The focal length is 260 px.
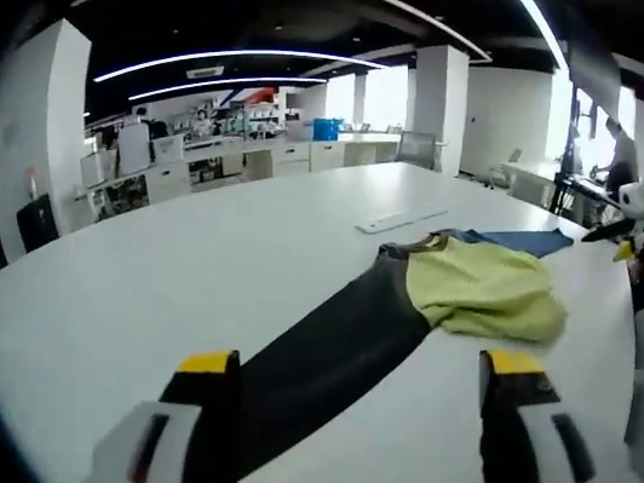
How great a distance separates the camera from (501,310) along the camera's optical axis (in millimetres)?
253

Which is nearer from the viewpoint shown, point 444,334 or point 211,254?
point 444,334

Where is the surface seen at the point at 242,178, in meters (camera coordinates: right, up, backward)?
(-1.439, 1.114, -4.322)

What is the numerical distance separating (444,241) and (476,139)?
5.282 meters

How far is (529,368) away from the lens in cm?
6.7

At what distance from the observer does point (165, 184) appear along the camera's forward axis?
1.813 meters

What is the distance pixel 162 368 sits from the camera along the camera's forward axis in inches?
8.86

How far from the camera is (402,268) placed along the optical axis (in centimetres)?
38.5

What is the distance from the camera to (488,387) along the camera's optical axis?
0.070 metres

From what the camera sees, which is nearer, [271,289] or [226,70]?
[271,289]

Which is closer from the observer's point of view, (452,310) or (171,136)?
(452,310)

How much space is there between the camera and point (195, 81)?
498.2 cm

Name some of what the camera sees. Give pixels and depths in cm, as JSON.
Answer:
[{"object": "garment", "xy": [443, 289], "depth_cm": 32.7}, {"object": "blue sleeve", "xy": [523, 241], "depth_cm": 46.6}, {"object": "white worktop", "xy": [176, 265], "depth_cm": 42.4}]

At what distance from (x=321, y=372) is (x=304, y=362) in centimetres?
2.2

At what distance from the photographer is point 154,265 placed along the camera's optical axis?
0.422 meters

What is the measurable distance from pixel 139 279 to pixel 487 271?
0.620 metres

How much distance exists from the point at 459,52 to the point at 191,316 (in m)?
5.436

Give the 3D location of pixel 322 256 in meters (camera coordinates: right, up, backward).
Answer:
(0.001, -0.025, -0.444)
